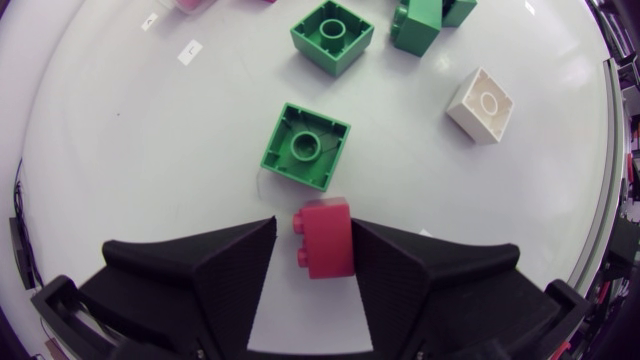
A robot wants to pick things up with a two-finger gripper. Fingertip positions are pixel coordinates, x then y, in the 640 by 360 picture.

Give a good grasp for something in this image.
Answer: [[247, 192], [362, 98]]

